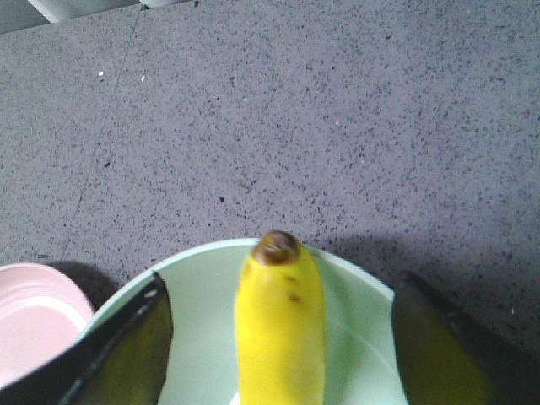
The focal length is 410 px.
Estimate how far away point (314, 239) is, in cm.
28.6
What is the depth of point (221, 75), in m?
0.384
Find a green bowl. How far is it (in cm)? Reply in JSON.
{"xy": [199, 276], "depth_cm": 21.2}
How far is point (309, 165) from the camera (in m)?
0.312
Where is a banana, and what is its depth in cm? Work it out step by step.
Location: (280, 299)
Opposite edges: (235, 318), (324, 318)
Apparent size = 324 - 235 = 89 px
True size ≈ 3.9 cm
Depth = focal length · true size / apparent size = 410 · 3.9 / 89 = 18.0 cm
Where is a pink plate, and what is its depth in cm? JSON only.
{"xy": [45, 311], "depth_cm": 32.4}
